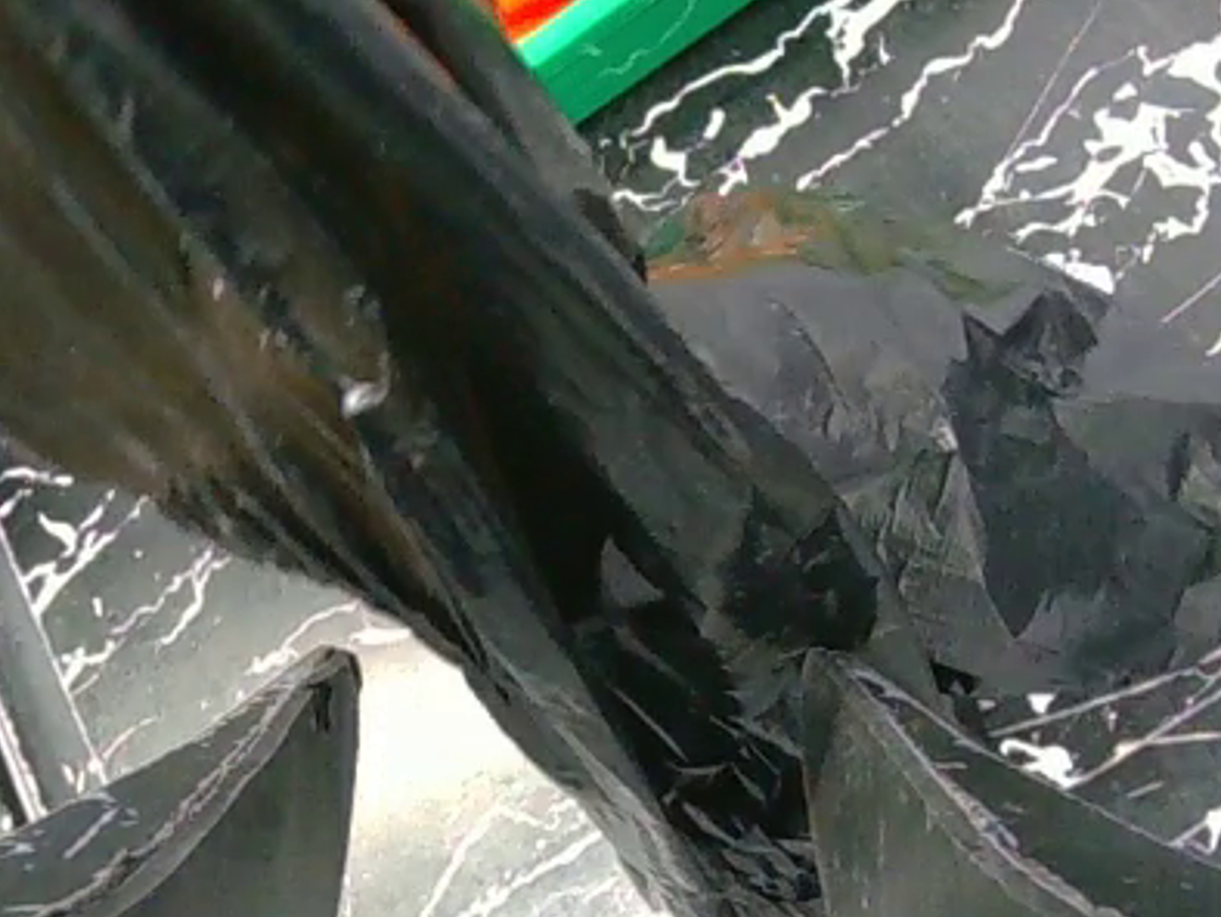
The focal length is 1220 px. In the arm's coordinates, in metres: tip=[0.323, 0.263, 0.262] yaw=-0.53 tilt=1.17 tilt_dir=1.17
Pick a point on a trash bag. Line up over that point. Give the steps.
Trash bag: pixel (218, 196)
Where the gripper would land: (583, 685)
Error right in the picture ≈ -0.007 m
Error up in the picture ≈ 0.027 m
Picture right, in the arm's axes = (cos(yaw), sin(yaw)) = (cos(-0.53), sin(-0.53)) = (0.863, -0.506)
Picture up, in the arm's axes = (-sin(yaw), cos(yaw)) = (0.506, 0.863)
Move = error right × picture right + error up × picture up = -0.007 × (0.863, -0.506) + 0.027 × (0.506, 0.863) = (0.008, 0.027) m
New position = tip + move = (0.323, 0.263) + (0.008, 0.027) = (0.331, 0.290) m
Distance to move = √(0.008² + 0.027²) = 0.028 m
Lined up already (within 0.02 m)? 0.028 ≥ 0.02, so no
